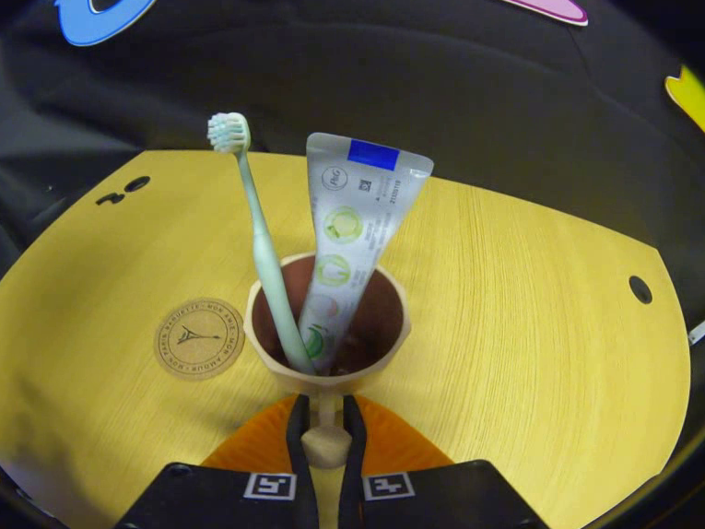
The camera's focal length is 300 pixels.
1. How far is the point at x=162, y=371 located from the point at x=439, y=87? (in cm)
44cm
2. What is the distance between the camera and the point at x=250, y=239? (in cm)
32cm
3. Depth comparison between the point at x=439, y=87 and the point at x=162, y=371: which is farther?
the point at x=439, y=87
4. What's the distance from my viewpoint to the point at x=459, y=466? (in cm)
7cm
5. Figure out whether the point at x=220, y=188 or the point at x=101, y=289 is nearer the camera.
the point at x=101, y=289
